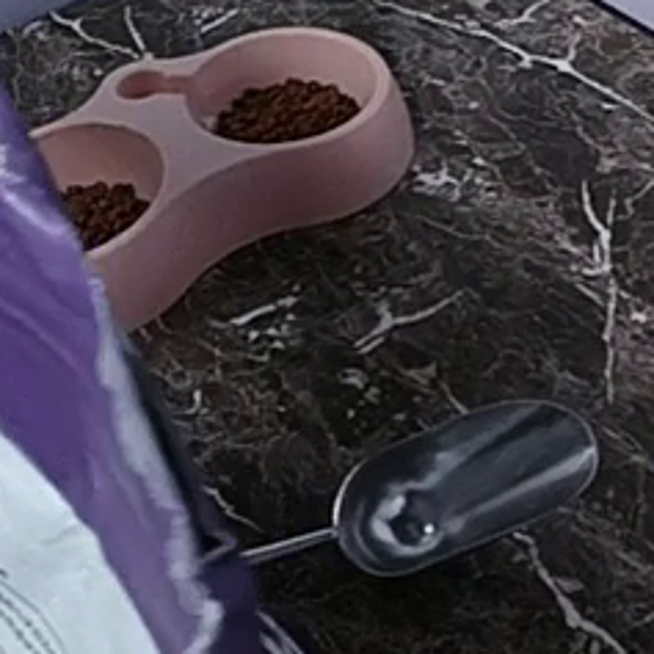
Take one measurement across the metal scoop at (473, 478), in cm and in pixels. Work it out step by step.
Real span ≈ 14.2 cm
Opposite edges: (303, 551), (588, 430)
Span in pixels = √((588 - 303)² + (551 - 430)²) = 310 px
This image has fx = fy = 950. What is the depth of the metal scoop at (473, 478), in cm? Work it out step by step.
Depth = focal length × real span / span in pixels = 950 × 14.2 / 310 = 43.5 cm
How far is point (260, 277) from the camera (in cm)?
54.3
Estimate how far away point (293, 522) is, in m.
0.44
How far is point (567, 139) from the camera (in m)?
0.61
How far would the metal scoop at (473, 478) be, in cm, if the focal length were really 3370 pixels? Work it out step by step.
Depth = focal length × real span / span in pixels = 3370 × 14.2 / 310 = 154.4 cm
